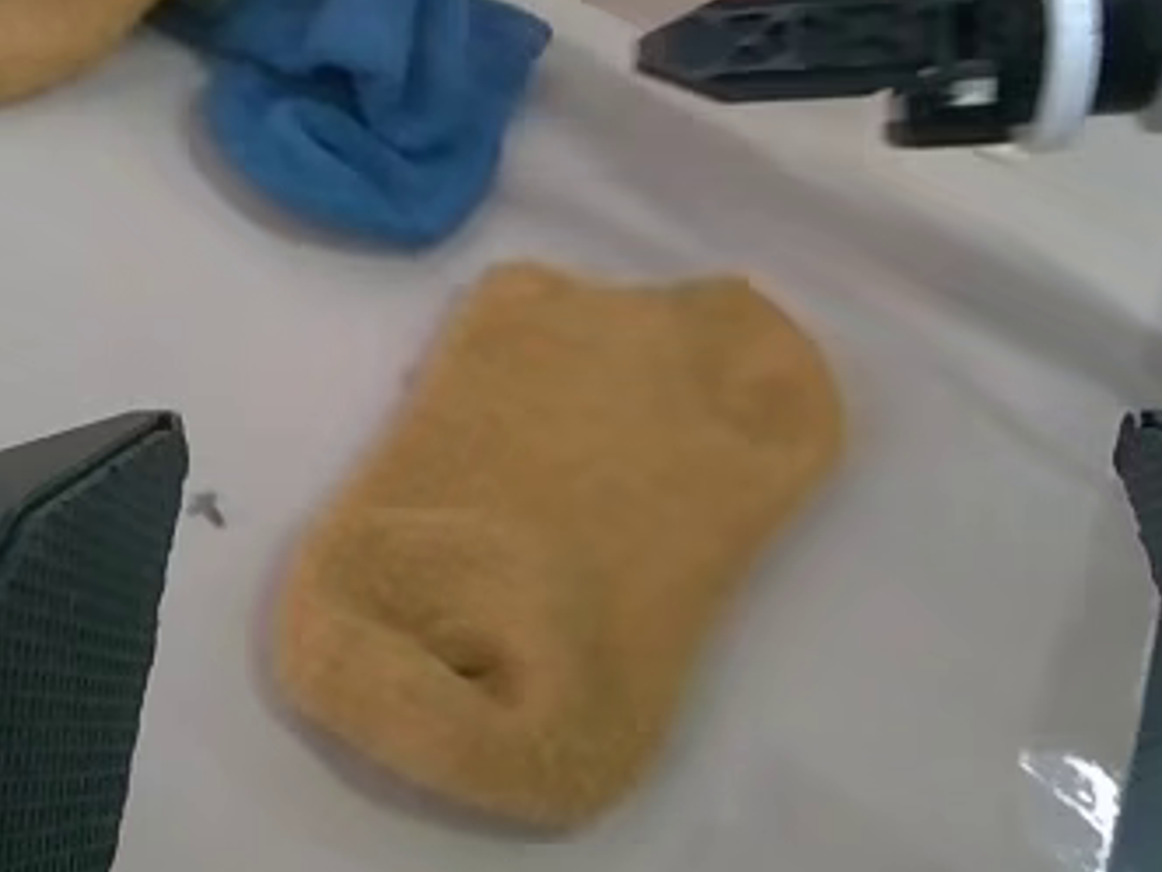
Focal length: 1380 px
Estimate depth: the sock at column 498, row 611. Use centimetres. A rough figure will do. 24 cm
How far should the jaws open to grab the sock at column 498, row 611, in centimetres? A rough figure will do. 7 cm
